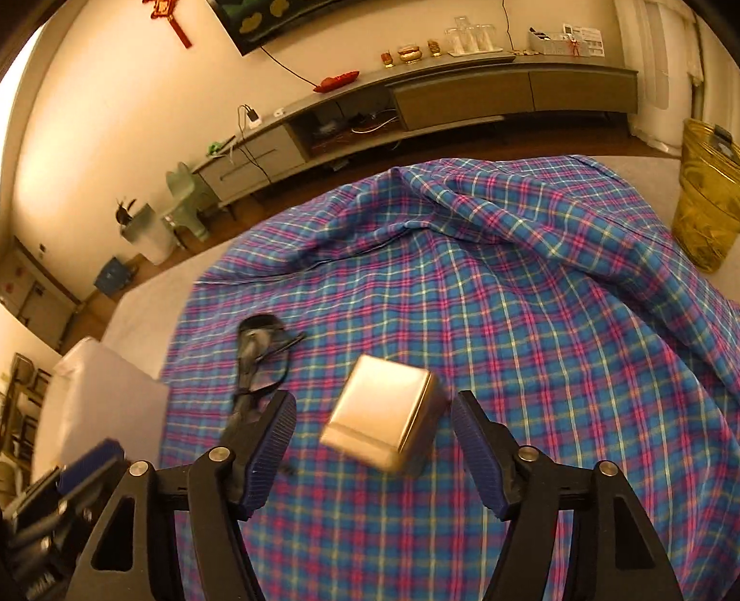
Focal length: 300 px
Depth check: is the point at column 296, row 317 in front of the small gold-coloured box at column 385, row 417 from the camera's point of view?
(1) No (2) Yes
(1) No
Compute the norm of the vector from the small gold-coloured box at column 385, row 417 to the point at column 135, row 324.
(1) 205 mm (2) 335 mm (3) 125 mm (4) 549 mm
(4) 549 mm
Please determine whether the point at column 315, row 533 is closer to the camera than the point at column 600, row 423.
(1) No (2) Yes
(1) No
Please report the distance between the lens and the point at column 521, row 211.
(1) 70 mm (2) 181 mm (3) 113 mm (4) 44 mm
(2) 181 mm
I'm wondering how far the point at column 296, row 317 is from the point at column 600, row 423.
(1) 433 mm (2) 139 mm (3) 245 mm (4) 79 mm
(3) 245 mm
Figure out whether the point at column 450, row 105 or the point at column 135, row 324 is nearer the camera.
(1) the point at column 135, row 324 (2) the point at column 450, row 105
(1) the point at column 135, row 324
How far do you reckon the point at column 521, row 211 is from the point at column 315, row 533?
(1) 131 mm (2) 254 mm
(2) 254 mm
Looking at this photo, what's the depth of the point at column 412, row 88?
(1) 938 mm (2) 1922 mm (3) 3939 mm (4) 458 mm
(1) 938 mm
